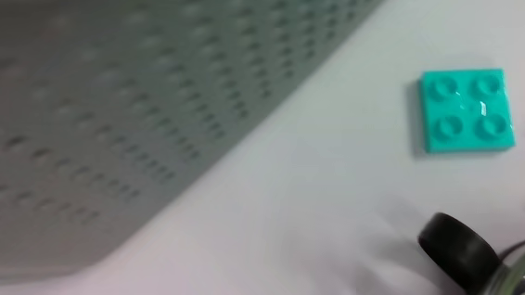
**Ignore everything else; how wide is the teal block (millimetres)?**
32 millimeters

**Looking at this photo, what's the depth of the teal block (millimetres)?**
218 millimeters

